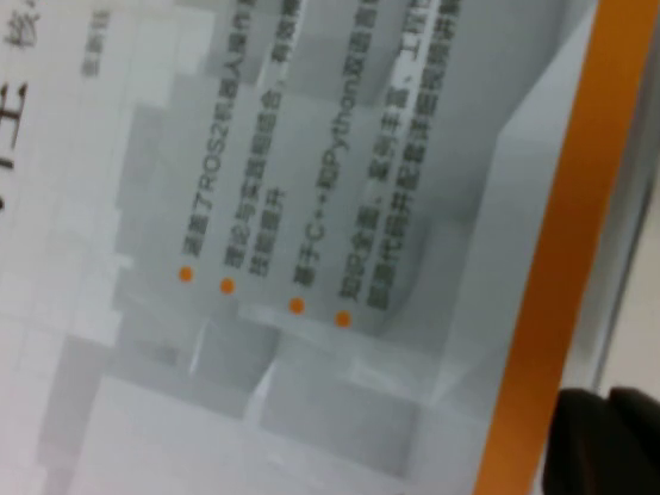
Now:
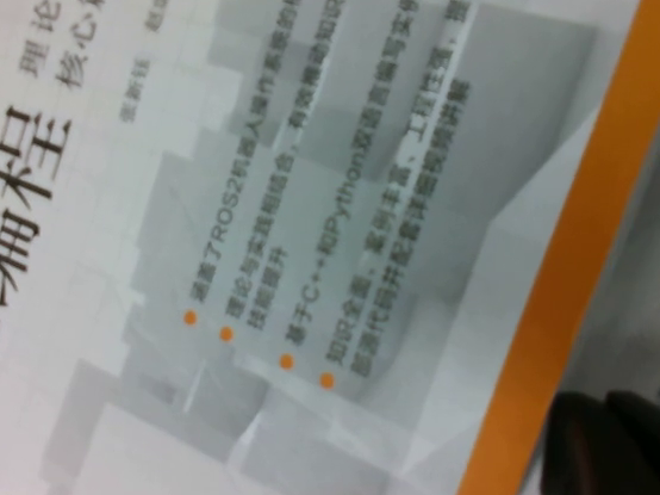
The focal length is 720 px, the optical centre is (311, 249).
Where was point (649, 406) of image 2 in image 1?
on the gripper
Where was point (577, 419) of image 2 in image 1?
on the gripper
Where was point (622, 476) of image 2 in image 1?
on the gripper
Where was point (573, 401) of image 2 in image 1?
on the gripper
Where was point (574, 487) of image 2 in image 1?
on the gripper
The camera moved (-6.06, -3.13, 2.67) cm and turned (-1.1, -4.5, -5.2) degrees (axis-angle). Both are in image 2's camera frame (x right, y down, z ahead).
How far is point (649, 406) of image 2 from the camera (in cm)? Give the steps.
In image 1: it moves with the camera, so can't triangulate
Estimated depth ≈ 10.7 cm
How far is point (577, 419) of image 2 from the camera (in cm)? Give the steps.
In image 1: it moves with the camera, so can't triangulate
Estimated depth ≈ 10.4 cm
